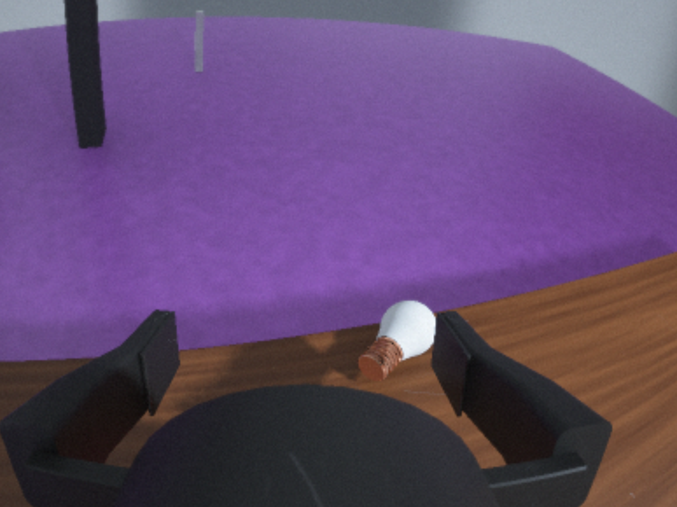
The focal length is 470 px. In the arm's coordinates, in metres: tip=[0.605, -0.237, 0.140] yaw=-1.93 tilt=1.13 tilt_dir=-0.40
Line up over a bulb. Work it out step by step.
Bulb: at (397, 338)
Going straight down, the gripper lands at: (296, 403)
Error right in the image ≈ 0.040 m
Error up in the image ≈ 0.020 m
Image right, in the arm's axes = (cos(yaw), sin(yaw)) = (cos(-1.93), sin(-1.93)) = (-0.352, -0.936)
Image up, in the arm's axes = (-sin(yaw), cos(yaw)) = (0.936, -0.352)
Move = error right × image right + error up × image up = 0.040 × (-0.352, -0.936) + 0.020 × (0.936, -0.352) = (0.005, -0.044) m
Target = tip + move = (0.605, -0.237) + (0.005, -0.044) = (0.610, -0.281) m
Length of the move = √(0.005² + (-0.044)²) = 0.044 m
Lined up before the move (within 0.02 m)? 0.044 ≥ 0.02, so no
